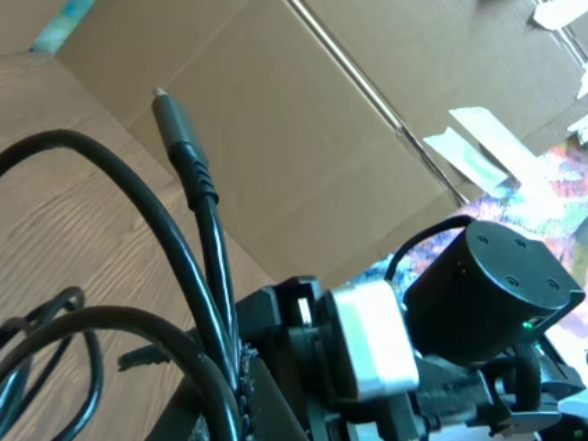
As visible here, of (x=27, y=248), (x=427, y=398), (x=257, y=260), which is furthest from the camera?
(x=257, y=260)

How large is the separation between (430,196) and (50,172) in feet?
2.434

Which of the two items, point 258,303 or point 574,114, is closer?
point 258,303

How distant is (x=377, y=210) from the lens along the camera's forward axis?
1.007 meters

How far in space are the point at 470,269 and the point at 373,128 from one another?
2.427ft

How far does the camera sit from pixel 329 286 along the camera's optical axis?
42.95 inches

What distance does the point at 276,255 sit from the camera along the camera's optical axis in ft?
3.481

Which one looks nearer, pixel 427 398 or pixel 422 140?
pixel 427 398

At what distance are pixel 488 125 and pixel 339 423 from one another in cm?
84.0

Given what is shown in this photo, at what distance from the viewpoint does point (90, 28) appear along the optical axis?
866mm

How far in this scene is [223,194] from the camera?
1.002 m

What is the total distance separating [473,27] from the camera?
33.40 inches

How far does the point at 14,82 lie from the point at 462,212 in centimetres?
91.3

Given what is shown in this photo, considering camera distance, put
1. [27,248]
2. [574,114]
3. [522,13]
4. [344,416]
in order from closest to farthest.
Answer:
1. [344,416]
2. [27,248]
3. [522,13]
4. [574,114]

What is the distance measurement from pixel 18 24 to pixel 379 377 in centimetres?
84.0

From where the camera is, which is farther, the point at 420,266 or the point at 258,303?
the point at 420,266

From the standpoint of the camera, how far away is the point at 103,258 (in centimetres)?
65.5

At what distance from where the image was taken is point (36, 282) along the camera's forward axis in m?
0.531

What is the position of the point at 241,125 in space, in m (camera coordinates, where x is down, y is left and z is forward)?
(-0.199, 0.111, 0.936)

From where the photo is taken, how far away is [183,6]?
84.4cm

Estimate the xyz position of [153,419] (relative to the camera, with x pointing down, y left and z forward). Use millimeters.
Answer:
(255, 180, 559)

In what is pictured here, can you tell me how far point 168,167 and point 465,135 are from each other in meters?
0.617

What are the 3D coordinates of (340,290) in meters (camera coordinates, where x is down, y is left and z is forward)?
(0.027, -0.017, 0.181)
